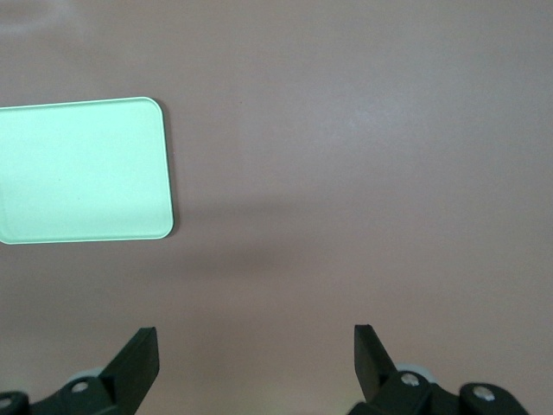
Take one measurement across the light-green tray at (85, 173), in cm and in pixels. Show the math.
Real size ≈ 26.9 cm
Edge pixels: (81, 102), (86, 241)
Apparent size = √((86 − 81)² + (241 − 102)²) = 139 px
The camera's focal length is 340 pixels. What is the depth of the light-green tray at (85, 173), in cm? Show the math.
Distance from the camera = focal length × real size ÷ apparent size = 340 × 26.9 ÷ 139 = 65.8 cm
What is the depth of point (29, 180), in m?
0.654
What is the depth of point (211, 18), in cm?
58.3
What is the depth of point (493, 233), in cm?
60.1
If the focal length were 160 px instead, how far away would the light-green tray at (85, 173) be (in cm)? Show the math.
Distance from the camera = focal length × real size ÷ apparent size = 160 × 26.9 ÷ 139 = 31.0 cm
